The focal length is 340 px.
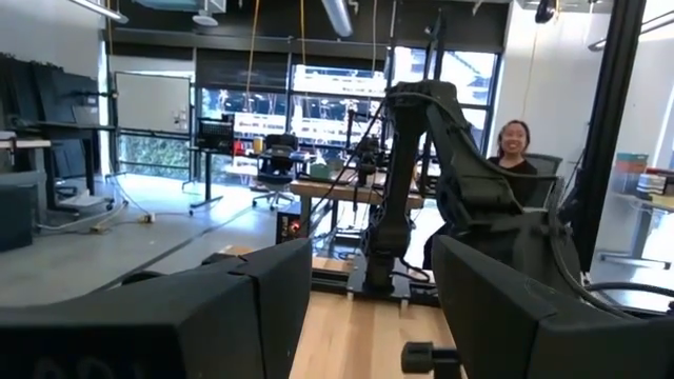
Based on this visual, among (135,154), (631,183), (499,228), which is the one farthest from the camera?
(135,154)

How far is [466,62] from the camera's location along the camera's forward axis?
4.375 meters

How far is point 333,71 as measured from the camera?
173.28 inches

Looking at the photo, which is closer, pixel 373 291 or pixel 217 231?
pixel 373 291

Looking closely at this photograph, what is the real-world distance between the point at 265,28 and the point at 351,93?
56.78 inches

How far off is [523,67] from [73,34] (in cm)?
553.0

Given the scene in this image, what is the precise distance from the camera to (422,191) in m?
2.097

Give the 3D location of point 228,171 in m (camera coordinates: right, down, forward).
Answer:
(-1.515, -0.291, 4.597)

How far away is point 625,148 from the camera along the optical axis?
3.501 m

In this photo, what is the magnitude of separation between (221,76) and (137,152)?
5.208ft

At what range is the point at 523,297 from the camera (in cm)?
6.5

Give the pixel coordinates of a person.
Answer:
(513, 146)

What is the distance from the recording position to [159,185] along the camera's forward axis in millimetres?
4837

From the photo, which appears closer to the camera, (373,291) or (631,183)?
(373,291)

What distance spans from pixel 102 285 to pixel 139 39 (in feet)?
12.784

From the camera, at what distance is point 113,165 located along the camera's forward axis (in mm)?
4602

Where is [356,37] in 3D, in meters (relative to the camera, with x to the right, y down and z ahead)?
(0.206, -1.992, 4.360)

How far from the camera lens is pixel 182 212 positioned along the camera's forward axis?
158.81 inches
